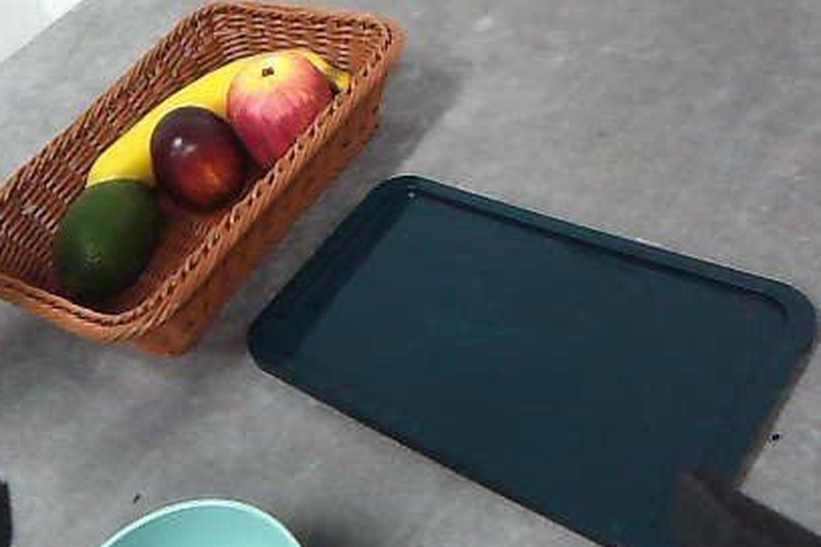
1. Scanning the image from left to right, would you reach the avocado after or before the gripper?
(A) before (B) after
(A) before
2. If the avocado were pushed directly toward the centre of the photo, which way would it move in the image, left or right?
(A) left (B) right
(B) right
